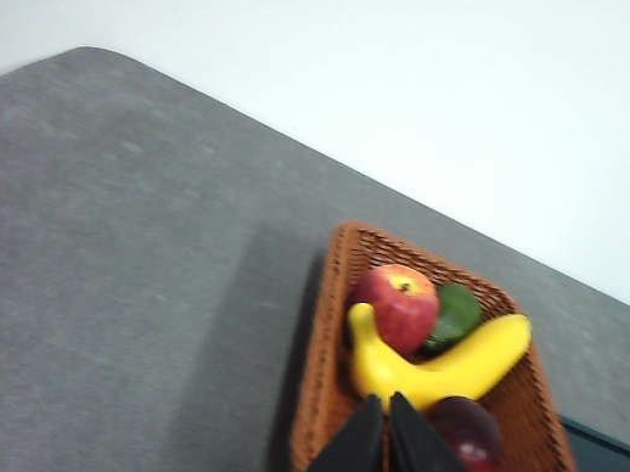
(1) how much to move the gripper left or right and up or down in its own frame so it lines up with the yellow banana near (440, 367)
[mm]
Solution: Right by 38mm and down by 130mm.
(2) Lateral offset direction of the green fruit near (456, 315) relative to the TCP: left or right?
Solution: Right.
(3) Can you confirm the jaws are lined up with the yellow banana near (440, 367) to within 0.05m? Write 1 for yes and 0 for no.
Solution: 0
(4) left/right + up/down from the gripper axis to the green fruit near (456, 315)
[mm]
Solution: Right by 58mm and down by 120mm.
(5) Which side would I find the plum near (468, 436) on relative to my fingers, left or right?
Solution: Right.
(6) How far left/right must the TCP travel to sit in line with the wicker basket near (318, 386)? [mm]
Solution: Left by 39mm.
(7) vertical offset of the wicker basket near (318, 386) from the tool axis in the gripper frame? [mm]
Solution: Down by 95mm.
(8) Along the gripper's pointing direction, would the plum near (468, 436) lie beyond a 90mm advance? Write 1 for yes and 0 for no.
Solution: 1
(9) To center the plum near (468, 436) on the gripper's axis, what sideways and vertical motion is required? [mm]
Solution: Right by 49mm and down by 136mm.
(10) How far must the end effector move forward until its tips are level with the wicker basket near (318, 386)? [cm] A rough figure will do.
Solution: Approx. 16cm.
